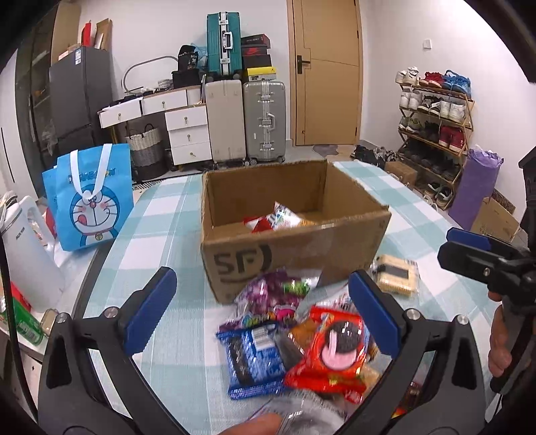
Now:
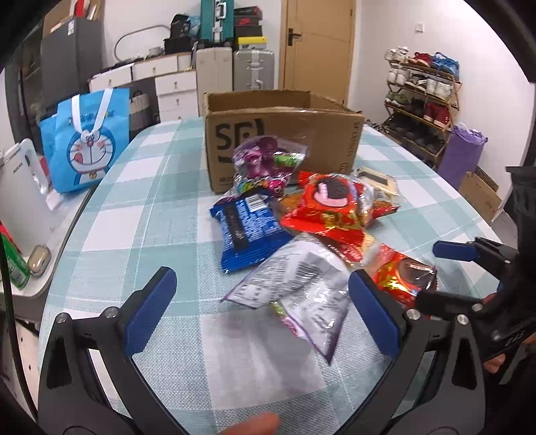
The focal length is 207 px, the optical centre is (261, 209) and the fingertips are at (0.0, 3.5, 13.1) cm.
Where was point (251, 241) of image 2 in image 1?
[256, 381]
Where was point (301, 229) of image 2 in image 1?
[303, 386]
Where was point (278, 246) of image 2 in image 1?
[281, 387]
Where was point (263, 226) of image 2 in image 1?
[268, 368]
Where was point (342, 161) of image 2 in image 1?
[361, 261]
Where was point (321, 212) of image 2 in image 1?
[326, 372]
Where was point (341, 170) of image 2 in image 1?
[358, 268]
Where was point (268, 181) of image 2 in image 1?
[275, 312]
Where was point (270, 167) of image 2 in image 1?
[279, 296]
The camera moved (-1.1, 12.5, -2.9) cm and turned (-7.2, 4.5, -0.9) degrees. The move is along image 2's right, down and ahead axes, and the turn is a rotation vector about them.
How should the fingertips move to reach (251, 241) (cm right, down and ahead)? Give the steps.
Match in image 1: (256, 381)
Lens distortion: too large to triangulate
Estimated depth ≈ 20.8 cm
Right of the camera = (x − centre x) × depth ÷ focal length = (251 − 261) × 20.8 ÷ 207 = -1.0 cm
Down from the camera = (y − centre y) × depth ÷ focal length = (241 − 209) × 20.8 ÷ 207 = 3.2 cm
Offset = (right, down, depth) − fingertips = (-1.0, 3.2, 20.8) − (0.0, 3.5, 13.1) = (-1.0, -0.3, 7.7) cm
Between the fingers? no
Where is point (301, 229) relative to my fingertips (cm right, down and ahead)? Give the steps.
Match in image 1: (303, 386)
Lens distortion: too large to triangulate
Estimated depth ≈ 18.1 cm
Right of the camera = (x − centre x) × depth ÷ focal length = (301 − 261) × 18.1 ÷ 207 = 3.5 cm
Down from the camera = (y − centre y) × depth ÷ focal length = (229 − 209) × 18.1 ÷ 207 = 1.7 cm
Offset = (right, down, depth) − fingertips = (3.5, 1.7, 18.1) − (0.0, 3.5, 13.1) = (3.5, -1.8, 5.0) cm
Between the fingers? no
